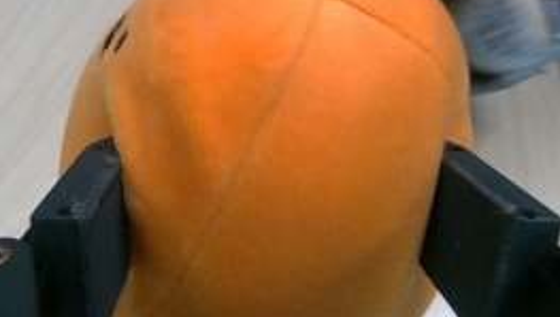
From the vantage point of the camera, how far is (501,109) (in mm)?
266

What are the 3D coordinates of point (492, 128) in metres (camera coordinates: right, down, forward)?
(0.111, -0.016, 0.256)

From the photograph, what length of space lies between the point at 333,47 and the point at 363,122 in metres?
0.012

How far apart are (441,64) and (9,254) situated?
74mm

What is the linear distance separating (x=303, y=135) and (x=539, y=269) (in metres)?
0.041

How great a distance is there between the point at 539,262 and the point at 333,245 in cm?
3.1

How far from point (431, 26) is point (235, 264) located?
0.052 meters

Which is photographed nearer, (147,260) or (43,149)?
(147,260)

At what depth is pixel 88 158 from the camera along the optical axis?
80 millimetres

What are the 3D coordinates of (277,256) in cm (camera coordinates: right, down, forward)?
(-0.1, 1.5, 7.4)

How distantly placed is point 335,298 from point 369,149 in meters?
0.025

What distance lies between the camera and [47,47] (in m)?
0.299

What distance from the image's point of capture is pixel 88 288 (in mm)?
67

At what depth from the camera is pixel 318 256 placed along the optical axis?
75 mm

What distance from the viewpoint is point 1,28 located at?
0.315 m

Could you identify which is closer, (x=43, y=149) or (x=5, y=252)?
(x=5, y=252)

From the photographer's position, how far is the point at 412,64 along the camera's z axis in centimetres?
7.7

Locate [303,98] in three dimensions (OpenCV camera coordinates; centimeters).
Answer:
(0.3, -0.9, 7.0)

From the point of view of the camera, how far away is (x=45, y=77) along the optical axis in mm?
279

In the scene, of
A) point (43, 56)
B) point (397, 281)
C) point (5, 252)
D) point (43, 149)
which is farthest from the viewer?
point (43, 56)

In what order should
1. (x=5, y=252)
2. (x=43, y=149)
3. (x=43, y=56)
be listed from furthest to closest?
(x=43, y=56) → (x=43, y=149) → (x=5, y=252)

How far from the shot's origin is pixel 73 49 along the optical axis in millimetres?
298
